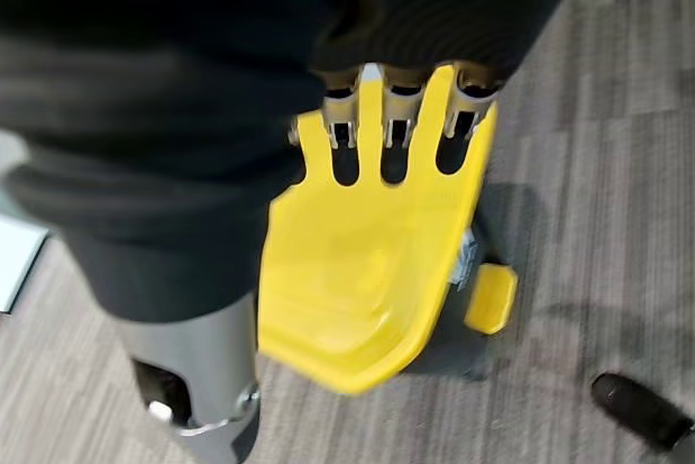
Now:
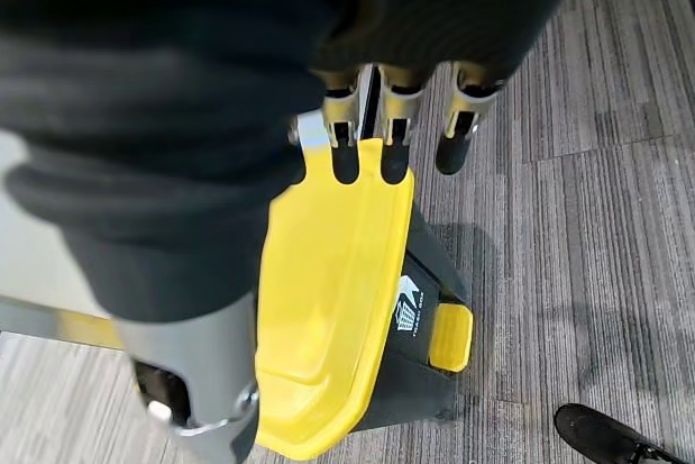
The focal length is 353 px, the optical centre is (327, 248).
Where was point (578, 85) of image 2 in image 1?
[662, 39]
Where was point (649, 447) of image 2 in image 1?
[692, 425]
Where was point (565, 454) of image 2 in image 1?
[596, 424]
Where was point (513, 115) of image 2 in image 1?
[583, 68]
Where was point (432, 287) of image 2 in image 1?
[480, 242]
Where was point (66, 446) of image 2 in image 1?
[99, 371]
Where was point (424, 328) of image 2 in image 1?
[468, 283]
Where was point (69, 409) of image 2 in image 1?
[101, 338]
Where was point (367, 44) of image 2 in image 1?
on the gripper
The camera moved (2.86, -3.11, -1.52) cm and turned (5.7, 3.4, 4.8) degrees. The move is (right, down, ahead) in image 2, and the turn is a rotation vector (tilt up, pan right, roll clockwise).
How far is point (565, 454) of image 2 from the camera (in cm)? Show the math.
Match in image 1: (596, 424)
Lens distortion: small
With the camera's turn undone = (596, 424) rotated by (-5.7, -3.4, -4.8) degrees = (592, 438)
Disparity in x = 592 − 565 = 27 px
Pixels from centre = 592 − 327 = 265 px
Depth = (focal length × move right − pixels from centre × move ahead) ÷ disparity = (353 × 2.86 − 265 × (-1.52)) ÷ 27 = (1009.58 − (-402.8)) ÷ 27 = 1412.38 ÷ 27 = 52.3 cm
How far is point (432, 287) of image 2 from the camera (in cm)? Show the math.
Match in image 1: (480, 242)
Lens distortion: small
With the camera's turn undone = (480, 242) rotated by (-5.7, -3.4, -4.8) degrees = (456, 265)
Disparity in x = 456 − 432 = 24 px
Pixels from centre = 456 − 327 = 129 px
Depth = (focal length × move right − pixels from centre × move ahead) ÷ disparity = (353 × 2.86 − 129 × (-1.52)) ÷ 24 = (1009.58 − (-196.08)) ÷ 24 = 1205.66 ÷ 24 = 50.2 cm
